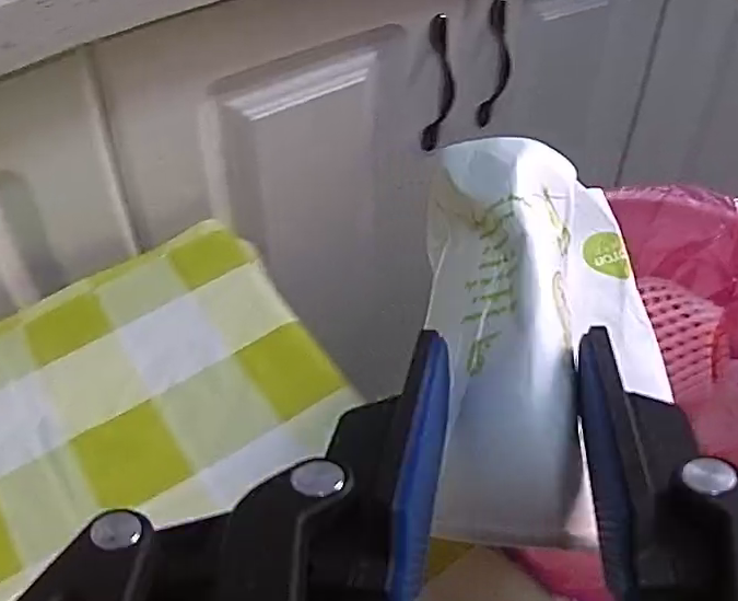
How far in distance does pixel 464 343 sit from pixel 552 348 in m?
0.02

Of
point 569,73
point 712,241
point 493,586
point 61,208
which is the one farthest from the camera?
point 569,73

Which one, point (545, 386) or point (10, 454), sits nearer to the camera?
point (545, 386)

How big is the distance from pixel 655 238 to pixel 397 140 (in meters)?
0.25

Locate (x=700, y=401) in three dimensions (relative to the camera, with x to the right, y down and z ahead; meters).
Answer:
(0.196, 0.067, 0.373)

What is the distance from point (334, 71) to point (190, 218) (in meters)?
0.15

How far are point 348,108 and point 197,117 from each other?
128mm

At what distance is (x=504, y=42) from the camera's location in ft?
1.76

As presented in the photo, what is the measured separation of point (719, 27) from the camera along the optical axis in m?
0.61

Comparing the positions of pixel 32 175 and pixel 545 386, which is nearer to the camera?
pixel 545 386

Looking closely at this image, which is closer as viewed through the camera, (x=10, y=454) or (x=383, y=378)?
(x=10, y=454)

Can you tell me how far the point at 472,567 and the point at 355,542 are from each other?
25.5 centimetres

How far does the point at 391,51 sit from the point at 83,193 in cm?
25.1

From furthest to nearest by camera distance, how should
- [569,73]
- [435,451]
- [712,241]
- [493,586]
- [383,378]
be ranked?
1. [383,378]
2. [569,73]
3. [712,241]
4. [493,586]
5. [435,451]

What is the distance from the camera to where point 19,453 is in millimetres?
345

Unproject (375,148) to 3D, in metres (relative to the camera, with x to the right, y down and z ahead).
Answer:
(0.004, -0.124, 0.548)

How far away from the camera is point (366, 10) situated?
445 mm

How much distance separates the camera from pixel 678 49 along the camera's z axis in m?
0.67

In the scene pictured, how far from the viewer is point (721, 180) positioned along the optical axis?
705 mm

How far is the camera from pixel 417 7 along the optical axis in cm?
47.0

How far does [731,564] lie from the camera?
6.0cm

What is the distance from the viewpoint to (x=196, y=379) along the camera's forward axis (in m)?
0.38

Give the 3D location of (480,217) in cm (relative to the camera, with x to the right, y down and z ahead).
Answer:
(2.3, -1.7, 13.6)
